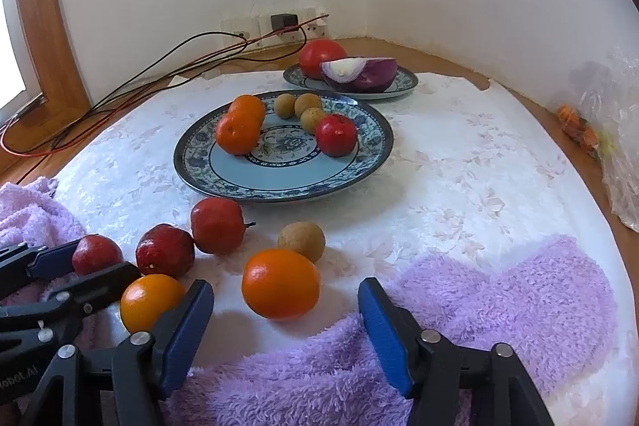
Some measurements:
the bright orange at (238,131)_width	1.4 inches
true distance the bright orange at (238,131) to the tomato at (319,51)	7.8 inches
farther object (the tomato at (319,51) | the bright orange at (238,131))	the tomato
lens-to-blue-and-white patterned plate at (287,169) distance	7.6 inches
